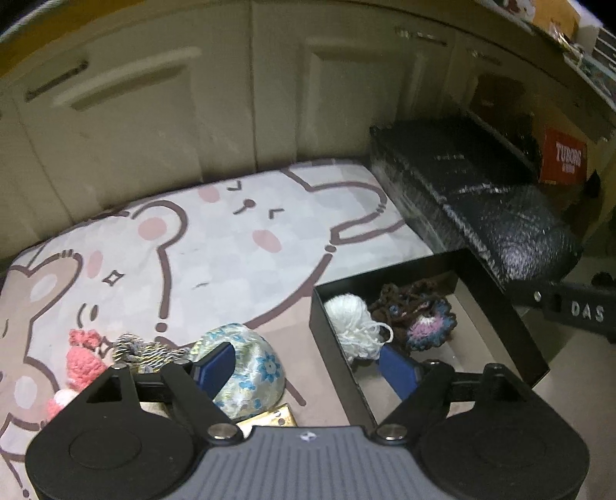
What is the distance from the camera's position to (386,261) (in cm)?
36.3

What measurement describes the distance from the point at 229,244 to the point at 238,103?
0.685ft

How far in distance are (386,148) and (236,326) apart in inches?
13.59

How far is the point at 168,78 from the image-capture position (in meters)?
0.275

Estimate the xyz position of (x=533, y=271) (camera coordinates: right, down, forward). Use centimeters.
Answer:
(28.3, -1.3, 28.0)

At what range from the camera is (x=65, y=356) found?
0.840ft

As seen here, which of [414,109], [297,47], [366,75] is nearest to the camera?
[297,47]

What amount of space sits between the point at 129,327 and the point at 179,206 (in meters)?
0.201

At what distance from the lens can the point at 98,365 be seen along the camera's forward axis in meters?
0.223

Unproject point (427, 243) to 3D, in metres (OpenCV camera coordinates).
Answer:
(0.169, -0.054, 0.382)

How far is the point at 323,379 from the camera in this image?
0.890 ft

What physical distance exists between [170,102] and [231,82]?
8.9 centimetres

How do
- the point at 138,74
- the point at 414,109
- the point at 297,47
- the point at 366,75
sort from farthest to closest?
the point at 414,109
the point at 366,75
the point at 297,47
the point at 138,74

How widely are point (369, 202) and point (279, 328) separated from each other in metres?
0.251

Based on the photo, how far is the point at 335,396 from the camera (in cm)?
26.2

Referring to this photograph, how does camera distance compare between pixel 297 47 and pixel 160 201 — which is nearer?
pixel 297 47

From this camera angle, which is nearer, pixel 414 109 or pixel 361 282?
pixel 361 282

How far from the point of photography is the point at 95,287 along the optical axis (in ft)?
1.034

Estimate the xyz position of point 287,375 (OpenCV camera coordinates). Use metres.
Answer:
(-0.020, 0.092, 0.272)

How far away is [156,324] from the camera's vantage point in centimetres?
29.3

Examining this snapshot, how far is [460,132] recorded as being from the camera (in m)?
0.436

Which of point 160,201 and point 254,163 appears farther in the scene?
point 254,163

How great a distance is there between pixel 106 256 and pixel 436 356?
0.454 metres
